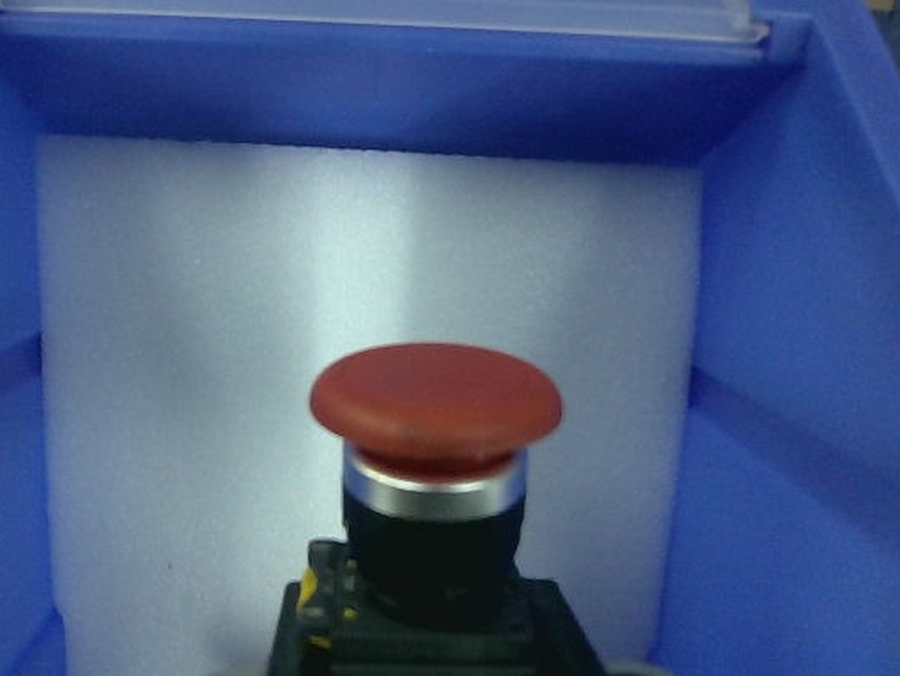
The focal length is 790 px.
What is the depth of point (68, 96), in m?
0.187
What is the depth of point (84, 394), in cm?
21.9
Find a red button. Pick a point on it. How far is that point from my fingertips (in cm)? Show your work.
Where the fingertips would meet: pixel (420, 629), depth ~ 16.0 cm
Red button: pixel (424, 407), depth ~ 11.9 cm
Ahead = object depth - fingertip depth = 11.9 - 16.0 = -4.1 cm
Right of the fingertips ~ -0.2 cm
Down from the fingertips ~ -4.8 cm
Straight-line distance = sqrt(ahead**2 + right**2 + down**2) = sqrt((-4.1)**2 + (-0.2)**2 + (-4.8)**2) = 6.3 cm
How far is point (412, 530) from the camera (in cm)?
12.2
